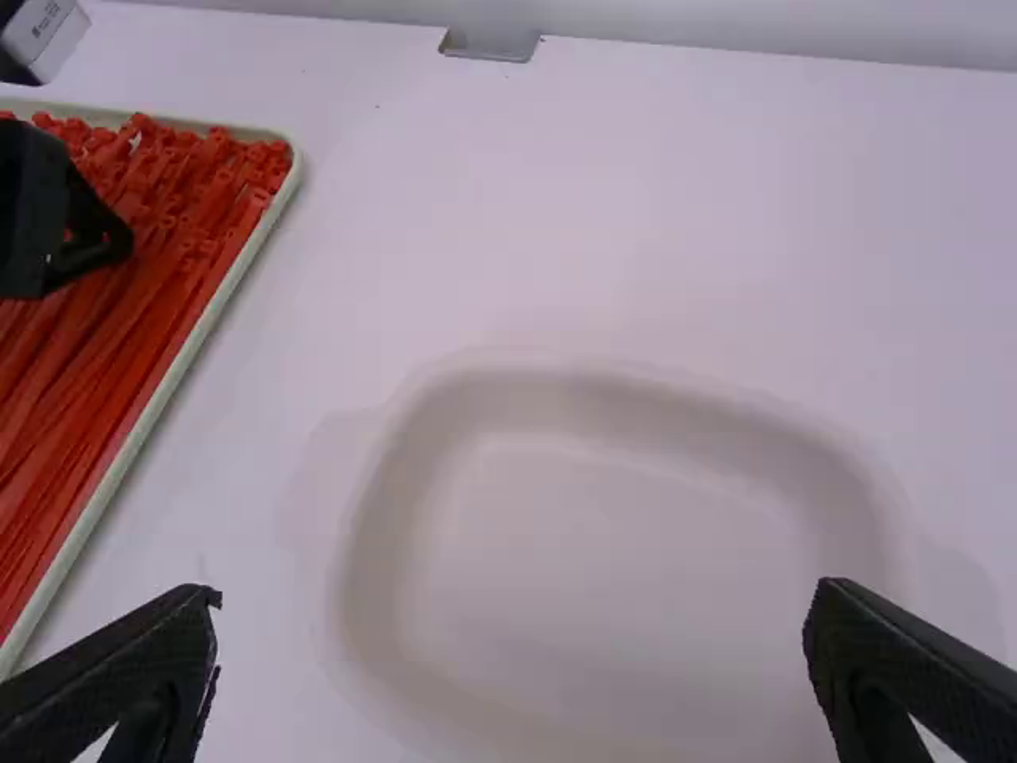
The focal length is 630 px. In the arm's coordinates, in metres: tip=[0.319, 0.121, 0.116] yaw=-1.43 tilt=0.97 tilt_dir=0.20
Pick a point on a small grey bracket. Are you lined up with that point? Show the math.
Small grey bracket: pixel (517, 46)
Spot straight below the gripper: (556, 689)
Error right in the picture ≈ -0.010 m
Error up in the picture ≈ 0.389 m
Picture right, in the arm's axes = (cos(yaw), sin(yaw)) = (cos(-1.43), sin(-1.43)) = (0.140, -0.990)
Picture up, in the arm's axes = (-sin(yaw), cos(yaw)) = (0.990, 0.140)
Move = error right * picture right + error up * picture up = -0.010 * (0.140, -0.990) + 0.389 * (0.990, 0.140) = (0.384, 0.064) m
Goal = tip + move = (0.319, 0.121) + (0.384, 0.064) = (0.703, 0.185) m
Distance to move = sqrt(0.384^2 + 0.064^2) = 0.389 m
Lined up (within 0.02 m)? 0.389 >= 0.02, so no
